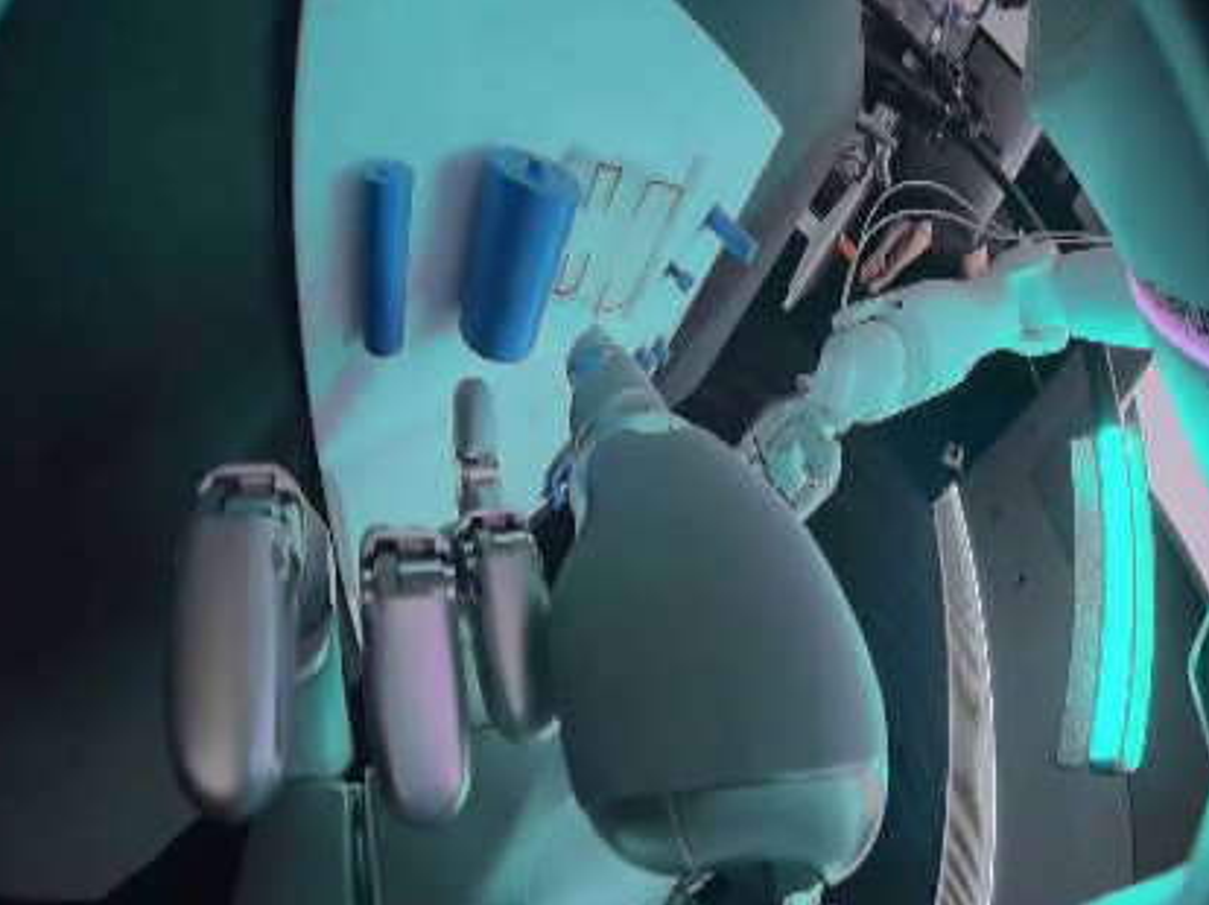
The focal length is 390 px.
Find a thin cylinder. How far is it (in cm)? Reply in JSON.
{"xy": [386, 252], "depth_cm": 9.7}
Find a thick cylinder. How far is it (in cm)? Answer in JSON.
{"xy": [518, 246], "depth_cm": 11.9}
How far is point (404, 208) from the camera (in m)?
0.092
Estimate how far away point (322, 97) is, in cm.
6.7
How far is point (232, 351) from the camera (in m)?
0.091
